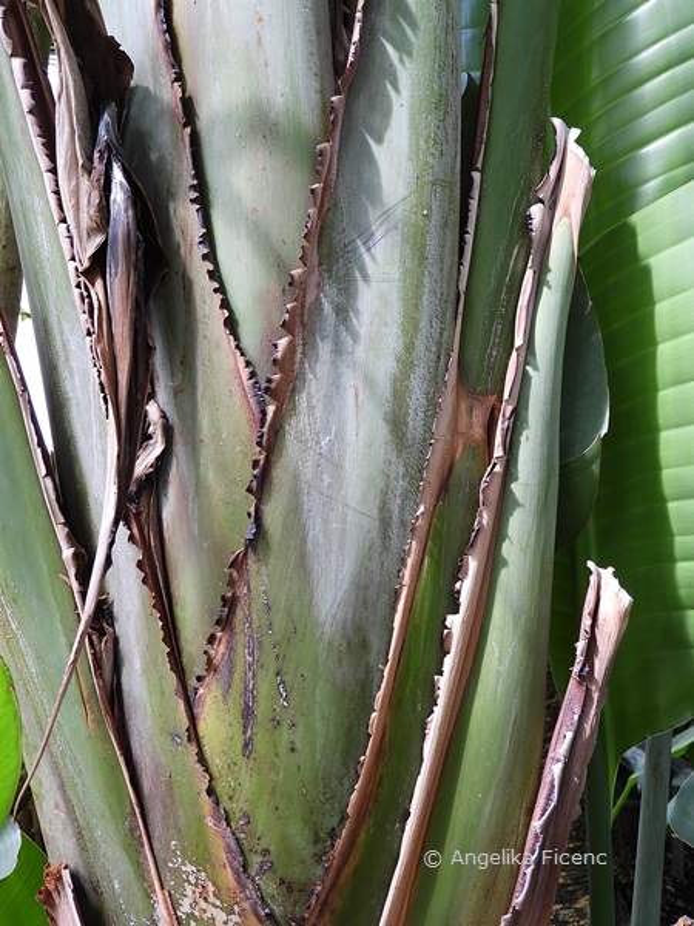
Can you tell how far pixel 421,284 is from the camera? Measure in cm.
93.1 centimeters.
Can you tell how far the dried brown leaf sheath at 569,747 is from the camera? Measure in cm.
88.8 centimeters.
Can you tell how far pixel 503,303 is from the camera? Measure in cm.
96.7 centimeters.
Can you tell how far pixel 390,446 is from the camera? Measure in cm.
91.1 centimeters.
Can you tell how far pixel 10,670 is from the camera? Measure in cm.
95.3 centimeters.
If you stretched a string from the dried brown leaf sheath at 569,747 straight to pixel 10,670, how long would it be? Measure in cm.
39.3 centimeters.
